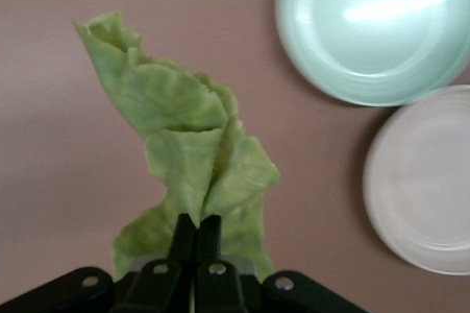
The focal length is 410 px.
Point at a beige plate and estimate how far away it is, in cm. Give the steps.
Position in the image: (461, 183)
Opposite edges: (458, 86), (458, 274)
Size in the image = 274 - 86 = 188 px
True size: about 20.1 cm
Depth = focal length * true size / size in the image = 410 * 20.1 / 188 = 43.8 cm
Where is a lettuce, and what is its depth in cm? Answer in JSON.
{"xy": [184, 140], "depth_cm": 14.4}
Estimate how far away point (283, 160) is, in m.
0.434
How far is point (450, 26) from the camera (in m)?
0.413
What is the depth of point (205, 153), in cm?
14.5
